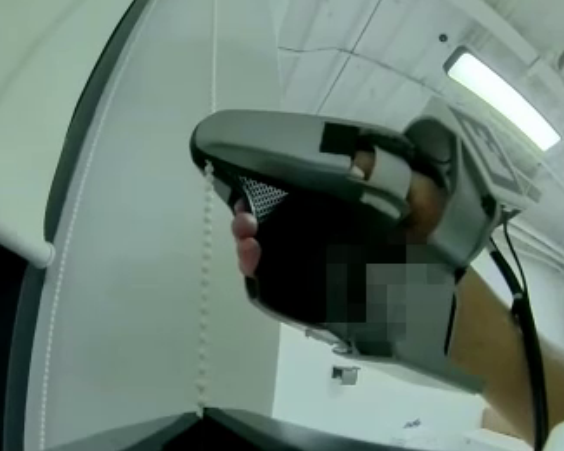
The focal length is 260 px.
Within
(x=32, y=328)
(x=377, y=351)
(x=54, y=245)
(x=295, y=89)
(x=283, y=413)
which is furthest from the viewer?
(x=295, y=89)

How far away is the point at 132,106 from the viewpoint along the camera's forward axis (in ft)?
0.913

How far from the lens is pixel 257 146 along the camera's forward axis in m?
0.121

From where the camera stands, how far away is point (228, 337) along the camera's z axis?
21.0cm

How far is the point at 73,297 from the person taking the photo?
175 millimetres

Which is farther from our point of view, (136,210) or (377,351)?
(136,210)

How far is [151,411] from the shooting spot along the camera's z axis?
161 mm

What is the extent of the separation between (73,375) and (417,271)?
25.6cm

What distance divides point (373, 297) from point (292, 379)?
175.5cm

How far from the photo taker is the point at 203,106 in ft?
1.019

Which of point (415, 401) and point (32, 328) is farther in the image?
point (415, 401)

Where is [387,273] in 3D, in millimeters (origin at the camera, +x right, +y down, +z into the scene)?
(47, 19, 117)

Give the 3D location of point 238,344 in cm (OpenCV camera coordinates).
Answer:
(-3.3, 10.2, 21.1)

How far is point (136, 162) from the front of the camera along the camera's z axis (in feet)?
0.823

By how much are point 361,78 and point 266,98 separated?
5.602 feet

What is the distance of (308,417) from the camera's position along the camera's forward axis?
151.6cm

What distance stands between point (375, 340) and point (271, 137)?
10.0 cm

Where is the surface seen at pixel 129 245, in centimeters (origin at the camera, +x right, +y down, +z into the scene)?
(-13.9, 1.4, 21.4)

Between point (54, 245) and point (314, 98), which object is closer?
point (54, 245)

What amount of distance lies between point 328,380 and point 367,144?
1.912 m

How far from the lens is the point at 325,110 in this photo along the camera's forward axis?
197.8 centimetres

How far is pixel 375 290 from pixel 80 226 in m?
0.248

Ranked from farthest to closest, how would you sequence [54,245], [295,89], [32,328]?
[295,89] → [54,245] → [32,328]
